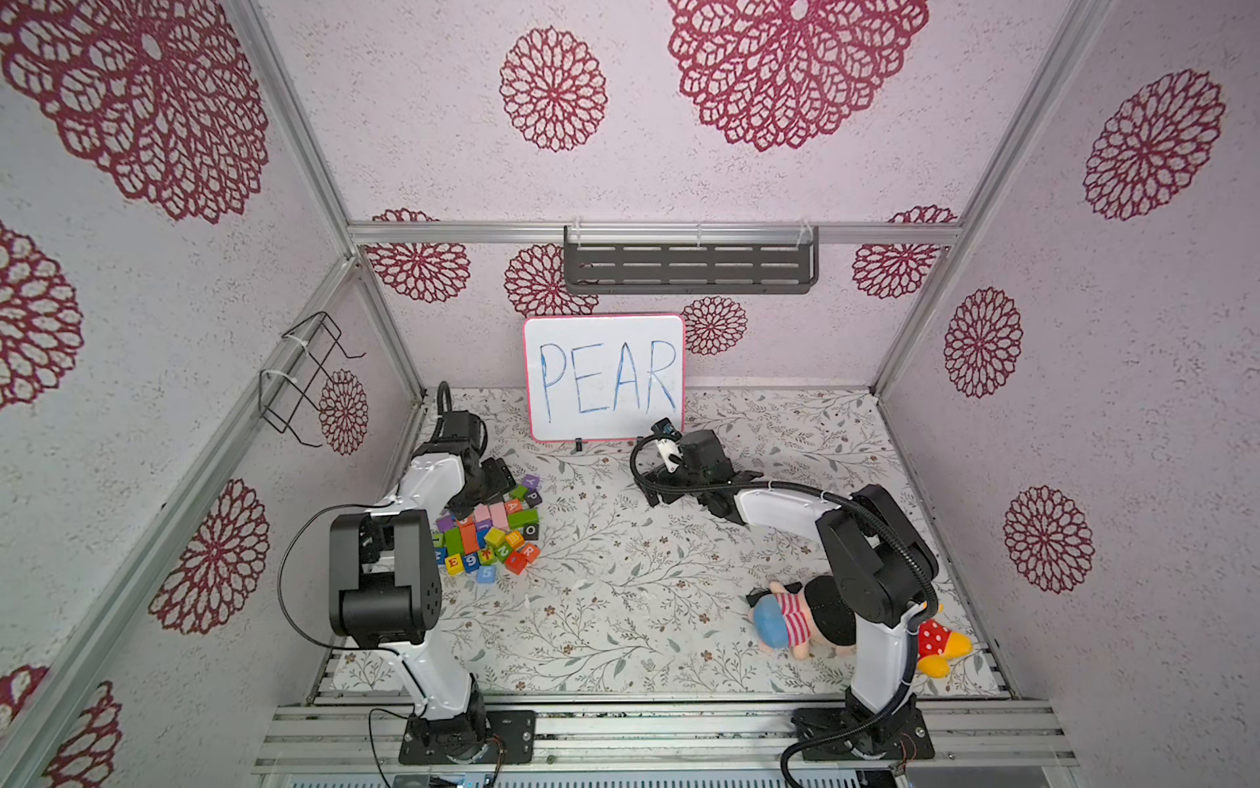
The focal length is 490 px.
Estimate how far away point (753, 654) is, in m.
0.836
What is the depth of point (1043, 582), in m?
0.803
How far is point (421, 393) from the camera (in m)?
1.259
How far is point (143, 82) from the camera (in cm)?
56.3
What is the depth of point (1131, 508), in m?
0.660
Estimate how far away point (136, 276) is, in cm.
55.5
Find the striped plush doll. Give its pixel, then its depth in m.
(782, 619), 0.807 m
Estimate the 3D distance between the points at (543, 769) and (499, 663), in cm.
17.5
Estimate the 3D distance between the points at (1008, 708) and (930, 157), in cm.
93.8
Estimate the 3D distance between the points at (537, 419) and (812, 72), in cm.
79.0
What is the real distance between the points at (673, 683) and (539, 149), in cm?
93.5
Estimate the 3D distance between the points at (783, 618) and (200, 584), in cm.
84.4
